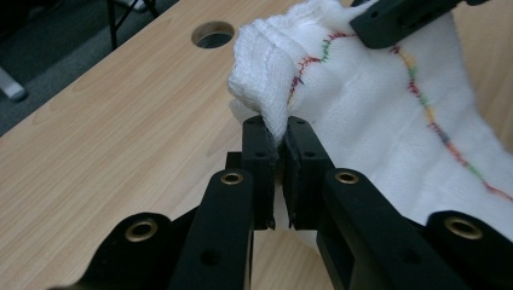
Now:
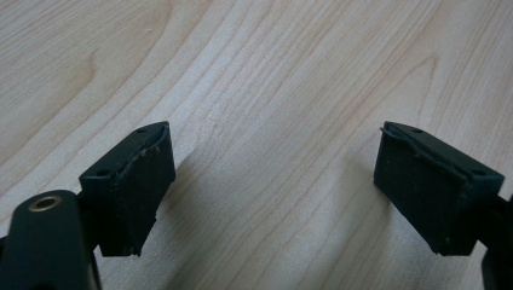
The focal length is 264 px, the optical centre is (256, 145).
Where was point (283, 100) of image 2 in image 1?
out of view
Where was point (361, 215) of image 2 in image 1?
out of view
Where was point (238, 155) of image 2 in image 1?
out of view
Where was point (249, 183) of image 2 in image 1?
out of view
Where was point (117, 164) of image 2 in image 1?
on the gripper
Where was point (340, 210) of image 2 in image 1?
out of view
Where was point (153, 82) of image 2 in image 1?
out of view
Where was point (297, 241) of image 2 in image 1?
out of view
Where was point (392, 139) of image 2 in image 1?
on the gripper
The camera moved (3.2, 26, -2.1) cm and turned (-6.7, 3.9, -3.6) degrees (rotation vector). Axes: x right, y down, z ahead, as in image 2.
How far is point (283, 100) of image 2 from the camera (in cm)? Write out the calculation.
In image 1: out of view, so can't triangulate
Depth by eye ≈ 11.6 cm
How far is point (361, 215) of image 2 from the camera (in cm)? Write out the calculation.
In image 1: out of view, so can't triangulate
Depth by eye ≈ 9.6 cm
